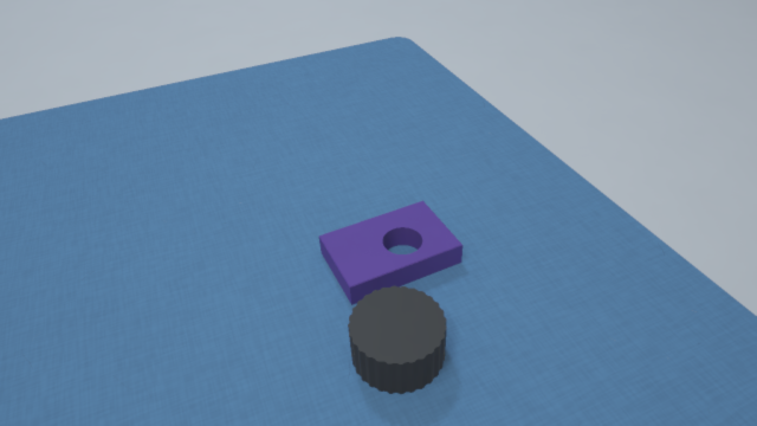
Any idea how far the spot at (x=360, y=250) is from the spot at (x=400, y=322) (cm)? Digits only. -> 7
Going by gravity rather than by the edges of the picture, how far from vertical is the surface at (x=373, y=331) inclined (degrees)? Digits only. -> 90
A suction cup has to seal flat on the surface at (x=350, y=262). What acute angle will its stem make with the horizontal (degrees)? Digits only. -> 90
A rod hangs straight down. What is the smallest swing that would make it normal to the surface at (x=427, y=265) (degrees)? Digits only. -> 89
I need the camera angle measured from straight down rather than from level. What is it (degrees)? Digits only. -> 50
